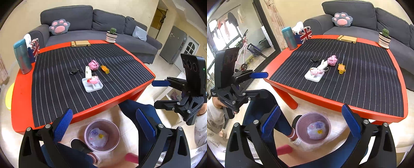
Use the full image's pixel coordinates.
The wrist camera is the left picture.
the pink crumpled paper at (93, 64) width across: 41 mm
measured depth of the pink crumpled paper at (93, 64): 293 mm
